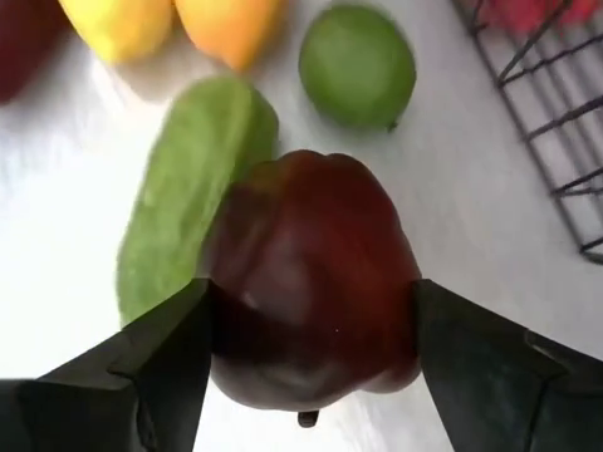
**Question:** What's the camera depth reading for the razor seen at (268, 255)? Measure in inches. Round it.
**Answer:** Not found.

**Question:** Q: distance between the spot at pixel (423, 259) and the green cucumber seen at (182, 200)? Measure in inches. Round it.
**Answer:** 5

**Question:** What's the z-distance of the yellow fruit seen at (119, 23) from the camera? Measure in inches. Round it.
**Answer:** 6

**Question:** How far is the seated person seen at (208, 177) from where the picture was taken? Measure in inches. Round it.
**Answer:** Not visible.

